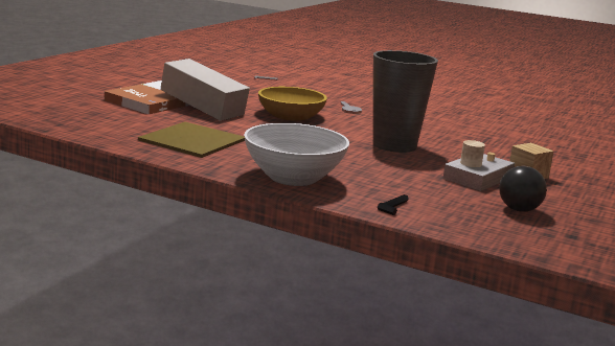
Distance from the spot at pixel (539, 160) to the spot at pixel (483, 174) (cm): 7.4
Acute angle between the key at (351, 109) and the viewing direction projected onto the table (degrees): 18
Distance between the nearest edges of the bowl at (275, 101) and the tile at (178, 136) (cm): 8.4
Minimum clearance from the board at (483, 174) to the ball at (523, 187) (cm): 3.0
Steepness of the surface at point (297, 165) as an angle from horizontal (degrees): 63
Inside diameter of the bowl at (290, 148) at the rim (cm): 9.3
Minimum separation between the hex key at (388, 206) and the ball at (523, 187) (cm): 8.1
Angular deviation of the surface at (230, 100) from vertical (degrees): 9
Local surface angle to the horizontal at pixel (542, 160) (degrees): 90
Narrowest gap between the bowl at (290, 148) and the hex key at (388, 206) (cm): 5.7
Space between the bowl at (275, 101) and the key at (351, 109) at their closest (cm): 3.9
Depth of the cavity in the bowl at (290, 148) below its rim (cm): 3.6
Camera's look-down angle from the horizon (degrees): 19
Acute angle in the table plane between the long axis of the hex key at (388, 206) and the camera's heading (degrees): 37
